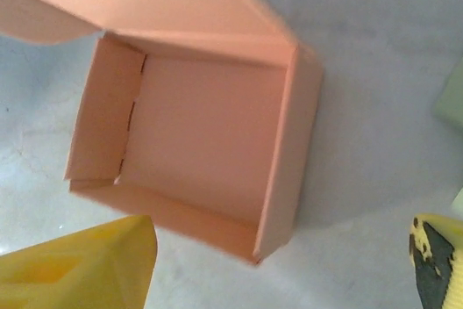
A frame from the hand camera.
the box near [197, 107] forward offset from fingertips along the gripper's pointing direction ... 15 cm
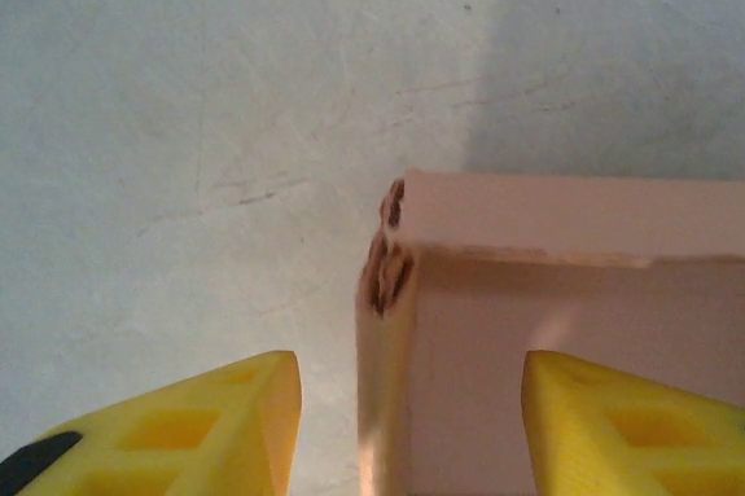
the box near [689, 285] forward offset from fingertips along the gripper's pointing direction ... 4 cm
